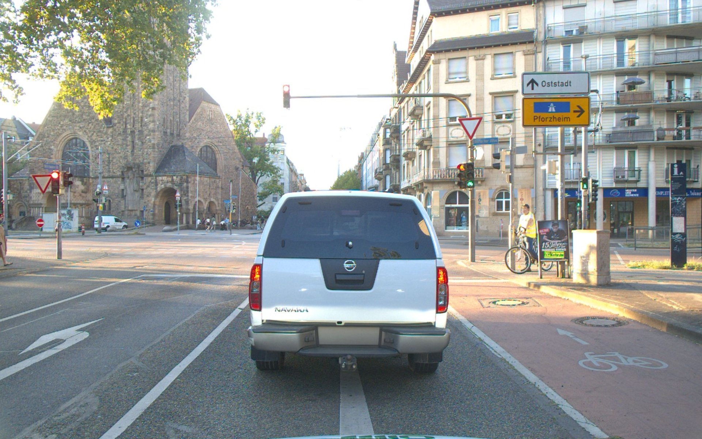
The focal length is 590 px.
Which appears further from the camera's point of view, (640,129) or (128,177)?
(128,177)

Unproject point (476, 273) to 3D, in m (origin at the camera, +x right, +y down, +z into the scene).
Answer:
(3.18, 1.44, 15.69)

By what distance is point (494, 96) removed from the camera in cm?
4970

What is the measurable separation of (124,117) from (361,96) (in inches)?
2582

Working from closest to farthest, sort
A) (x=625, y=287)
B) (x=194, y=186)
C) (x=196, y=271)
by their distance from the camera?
(x=625, y=287) → (x=196, y=271) → (x=194, y=186)

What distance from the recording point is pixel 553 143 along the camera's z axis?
158 ft

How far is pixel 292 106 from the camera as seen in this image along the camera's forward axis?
71.8 ft

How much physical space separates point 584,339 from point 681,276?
7053 mm

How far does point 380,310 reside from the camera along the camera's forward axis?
5028 mm

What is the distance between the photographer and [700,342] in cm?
689

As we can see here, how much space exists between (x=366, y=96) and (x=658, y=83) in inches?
1366

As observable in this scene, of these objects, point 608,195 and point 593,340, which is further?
point 608,195

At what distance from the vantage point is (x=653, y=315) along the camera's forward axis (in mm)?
8144

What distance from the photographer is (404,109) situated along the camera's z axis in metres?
73.0

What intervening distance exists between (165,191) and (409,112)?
34.9 metres

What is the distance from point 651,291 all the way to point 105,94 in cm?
2309

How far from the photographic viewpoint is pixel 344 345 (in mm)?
5010

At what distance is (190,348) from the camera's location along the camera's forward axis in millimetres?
6764

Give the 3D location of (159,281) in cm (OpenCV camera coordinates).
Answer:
(-457, 143, 1364)

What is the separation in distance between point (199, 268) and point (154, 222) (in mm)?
62749

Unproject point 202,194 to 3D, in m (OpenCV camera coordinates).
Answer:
(-20.07, -2.65, 76.69)

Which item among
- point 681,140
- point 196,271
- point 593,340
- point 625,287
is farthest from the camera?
point 681,140
